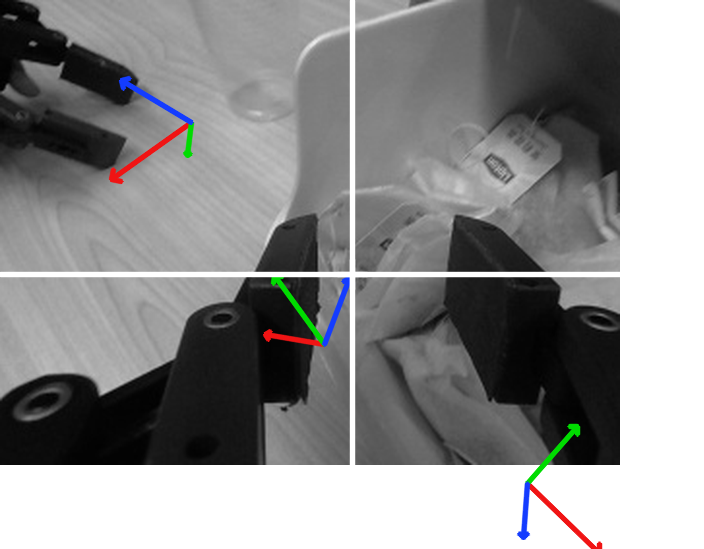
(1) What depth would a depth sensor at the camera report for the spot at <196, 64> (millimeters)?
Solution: 315 mm
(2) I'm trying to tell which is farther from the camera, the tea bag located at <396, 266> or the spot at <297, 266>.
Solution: the tea bag located at <396, 266>
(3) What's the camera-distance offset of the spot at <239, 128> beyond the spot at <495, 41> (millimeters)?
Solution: 143 mm
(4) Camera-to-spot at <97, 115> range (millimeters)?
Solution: 288 mm
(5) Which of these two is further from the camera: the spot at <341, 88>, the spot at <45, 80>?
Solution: the spot at <45, 80>
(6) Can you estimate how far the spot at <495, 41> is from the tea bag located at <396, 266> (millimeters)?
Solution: 76 mm
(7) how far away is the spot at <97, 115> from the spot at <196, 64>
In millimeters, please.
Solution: 78 mm
